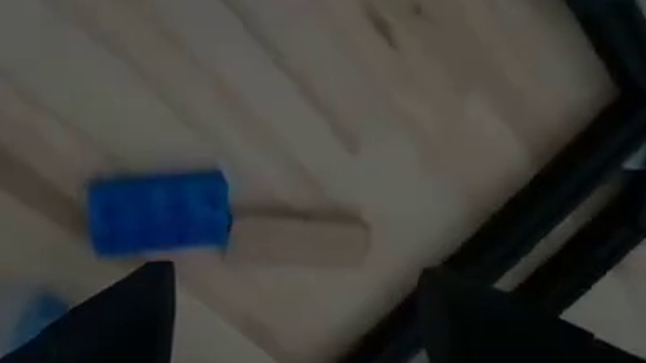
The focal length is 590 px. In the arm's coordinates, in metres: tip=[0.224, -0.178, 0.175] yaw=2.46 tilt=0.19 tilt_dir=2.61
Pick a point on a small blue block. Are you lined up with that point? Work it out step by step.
Small blue block: at (156, 211)
Spot straight below the gripper: (199, 100)
Offset right in the image ≈ -0.024 m
Offset up in the image ≈ -0.049 m
Image right, in the arm's axes = (cos(yaw), sin(yaw)) = (cos(2.46), sin(2.46)) = (-0.777, 0.630)
Image up, in the arm's axes = (-sin(yaw), cos(yaw)) = (-0.630, -0.777)
Move = offset right × image right + offset up × image up = -0.024 × (-0.777, 0.630) + (-0.049) × (-0.630, -0.777) = (0.050, 0.023) m
Goal = tip + move = (0.224, -0.178) + (0.050, 0.023) = (0.274, -0.155) m
Distance to move = √(0.050² + 0.023²) = 0.055 m
Lined up (within 0.02 m)? 0.055 ≥ 0.02, so no
